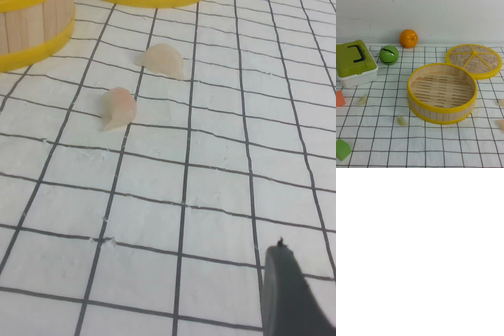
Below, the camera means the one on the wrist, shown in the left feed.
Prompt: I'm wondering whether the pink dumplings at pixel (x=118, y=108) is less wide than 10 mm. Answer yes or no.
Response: no

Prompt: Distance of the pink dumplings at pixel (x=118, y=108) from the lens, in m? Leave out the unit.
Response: 0.345

